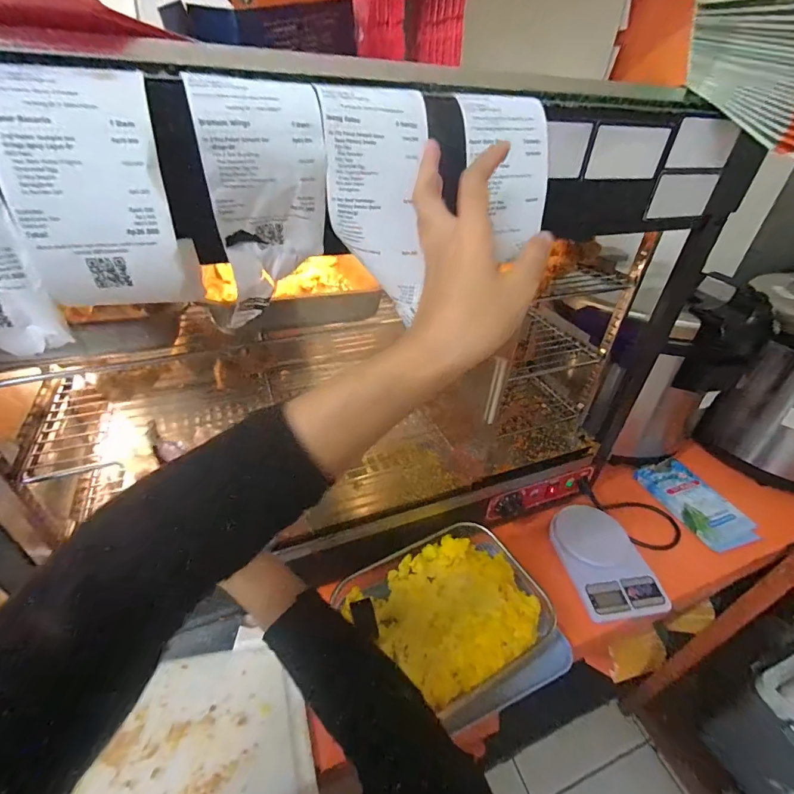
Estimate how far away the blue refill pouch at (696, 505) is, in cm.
80.9
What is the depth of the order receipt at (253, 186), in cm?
29.6
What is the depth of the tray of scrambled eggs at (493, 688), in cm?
59.8
